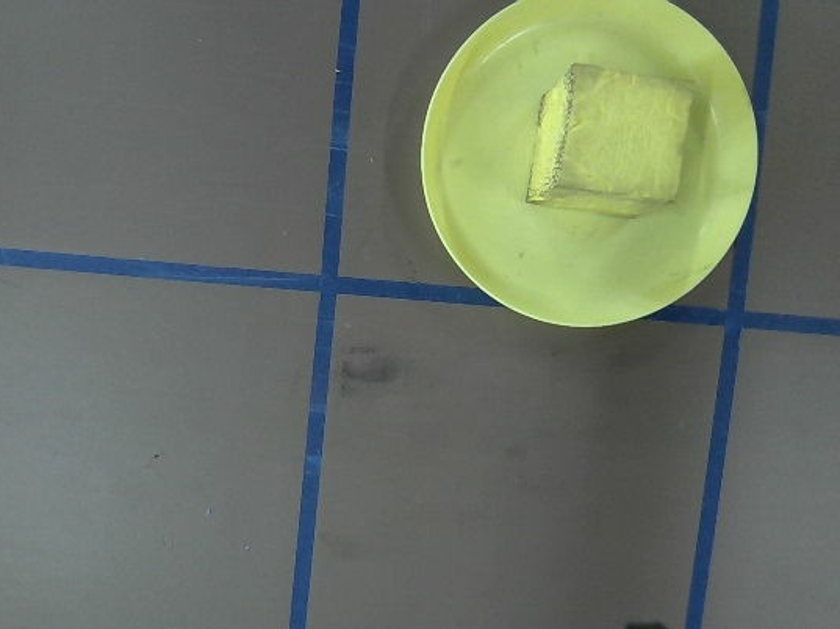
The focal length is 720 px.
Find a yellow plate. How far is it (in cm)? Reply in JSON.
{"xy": [567, 266], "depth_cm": 41.5}
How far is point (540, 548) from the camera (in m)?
0.432
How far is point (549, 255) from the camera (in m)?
0.415
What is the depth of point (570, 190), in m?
0.359
